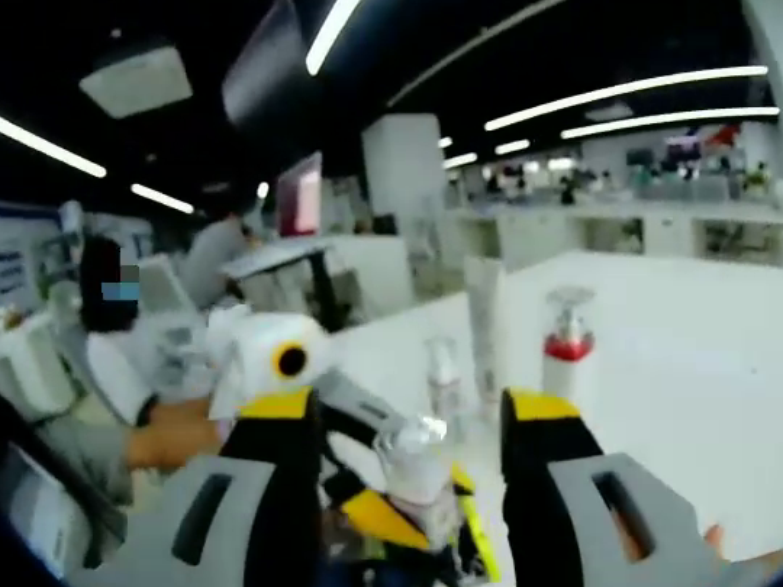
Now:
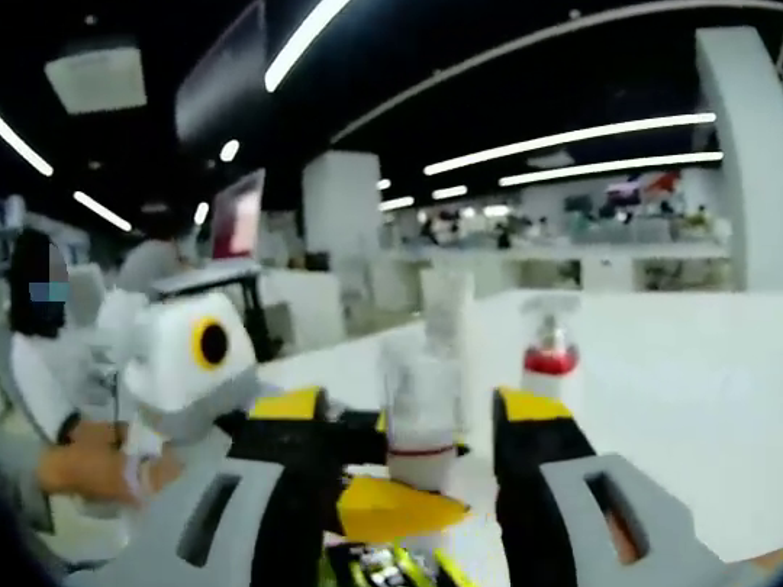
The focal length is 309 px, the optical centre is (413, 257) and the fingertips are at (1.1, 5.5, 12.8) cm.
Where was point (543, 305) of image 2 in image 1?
[560, 296]
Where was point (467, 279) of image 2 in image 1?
[500, 264]
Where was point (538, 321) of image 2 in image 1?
[557, 310]
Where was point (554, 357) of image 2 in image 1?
[570, 345]
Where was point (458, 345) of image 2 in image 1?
[491, 322]
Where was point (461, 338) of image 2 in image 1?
[494, 315]
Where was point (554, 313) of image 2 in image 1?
[570, 306]
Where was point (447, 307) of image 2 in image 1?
[481, 289]
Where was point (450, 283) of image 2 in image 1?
[485, 267]
